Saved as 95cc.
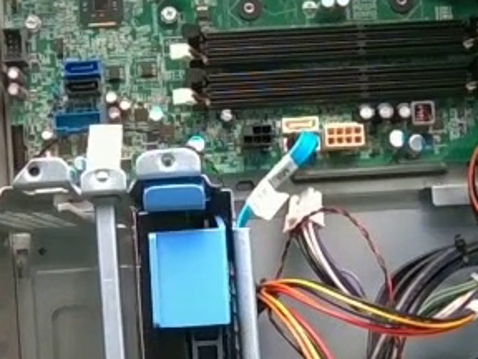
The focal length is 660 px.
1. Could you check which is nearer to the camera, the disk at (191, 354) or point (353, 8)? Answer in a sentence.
Looking at the disk at (191, 354) and point (353, 8), what sits nearer the lens is the disk at (191, 354).
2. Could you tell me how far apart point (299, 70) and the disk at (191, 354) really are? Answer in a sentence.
Taking depth into account, point (299, 70) and the disk at (191, 354) are 185 millimetres apart.
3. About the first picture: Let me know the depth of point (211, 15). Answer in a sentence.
Point (211, 15) has a depth from the camera of 333 millimetres.
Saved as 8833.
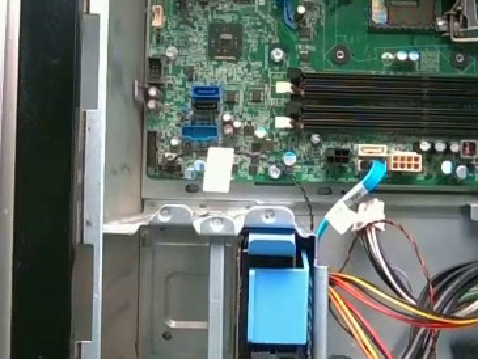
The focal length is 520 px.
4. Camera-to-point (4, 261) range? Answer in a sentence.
Along the camera's viewing axis, point (4, 261) is 350 millimetres out.
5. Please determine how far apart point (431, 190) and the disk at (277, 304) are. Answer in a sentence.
The direct distance between point (431, 190) and the disk at (277, 304) works out to 188 millimetres.
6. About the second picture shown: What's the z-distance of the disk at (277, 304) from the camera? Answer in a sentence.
The camera sees the disk at (277, 304) at a depth of 180 millimetres.
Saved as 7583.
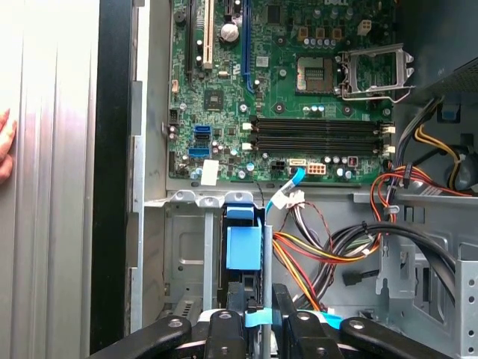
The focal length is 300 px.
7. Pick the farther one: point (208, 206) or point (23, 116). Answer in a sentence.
When point (208, 206) and point (23, 116) are compared by camera distance, the farther is point (23, 116).
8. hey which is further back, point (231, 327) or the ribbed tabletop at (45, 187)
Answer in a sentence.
Seen from the camera, of point (231, 327) and the ribbed tabletop at (45, 187) the further one is the ribbed tabletop at (45, 187).
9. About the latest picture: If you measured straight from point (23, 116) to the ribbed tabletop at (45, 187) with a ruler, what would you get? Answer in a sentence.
Taking depth into account, point (23, 116) and the ribbed tabletop at (45, 187) are 88 millimetres apart.
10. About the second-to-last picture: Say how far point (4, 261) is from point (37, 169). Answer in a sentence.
The estimated distance from point (37, 169) to point (4, 261) is 211 millimetres.
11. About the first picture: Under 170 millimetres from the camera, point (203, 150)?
No.
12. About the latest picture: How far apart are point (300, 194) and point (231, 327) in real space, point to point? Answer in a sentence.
The real-world distance between point (300, 194) and point (231, 327) is approximately 235 millimetres.
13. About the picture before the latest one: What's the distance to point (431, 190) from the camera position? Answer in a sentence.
The estimated depth of point (431, 190) from the camera is 328 millimetres.
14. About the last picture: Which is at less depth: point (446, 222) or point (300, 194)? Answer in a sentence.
Between point (446, 222) and point (300, 194), the one that comes first in depth is point (446, 222).
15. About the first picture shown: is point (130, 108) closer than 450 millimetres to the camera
Yes.
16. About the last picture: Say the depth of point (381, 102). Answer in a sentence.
From where the picture was taken, point (381, 102) is about 325 millimetres away.
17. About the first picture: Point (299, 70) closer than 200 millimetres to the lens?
No.
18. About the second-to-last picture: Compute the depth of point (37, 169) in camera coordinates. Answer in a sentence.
Point (37, 169) is at a depth of 169 millimetres.
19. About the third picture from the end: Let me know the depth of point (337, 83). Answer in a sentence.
In camera coordinates, point (337, 83) has a depth of 329 millimetres.
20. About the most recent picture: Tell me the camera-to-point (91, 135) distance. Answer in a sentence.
Point (91, 135) has a depth from the camera of 342 millimetres.
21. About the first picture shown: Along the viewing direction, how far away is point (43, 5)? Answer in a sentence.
Point (43, 5) has a depth from the camera of 326 millimetres.
